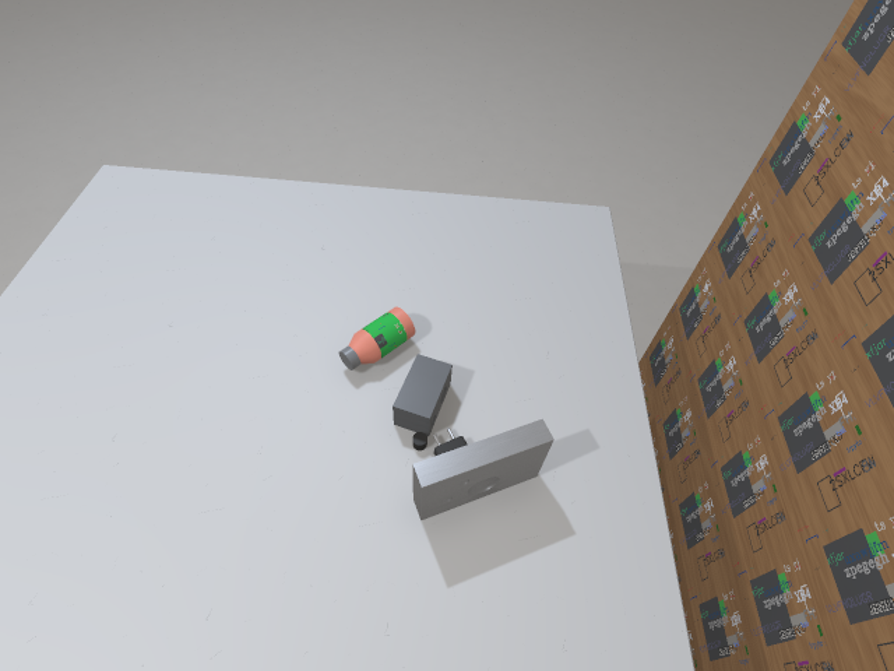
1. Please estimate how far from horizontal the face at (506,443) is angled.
0 deg
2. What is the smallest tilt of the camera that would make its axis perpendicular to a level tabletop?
37 deg
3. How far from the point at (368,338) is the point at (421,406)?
121 mm
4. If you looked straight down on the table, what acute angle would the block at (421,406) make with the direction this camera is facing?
16 deg
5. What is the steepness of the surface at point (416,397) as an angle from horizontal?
0 deg
